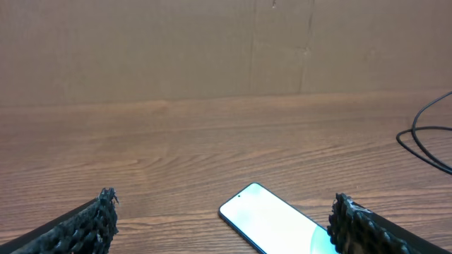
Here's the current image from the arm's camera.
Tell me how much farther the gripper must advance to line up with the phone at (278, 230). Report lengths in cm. About 11.6 centimeters.
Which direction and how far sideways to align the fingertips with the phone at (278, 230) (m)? Something like 0.061 meters right.
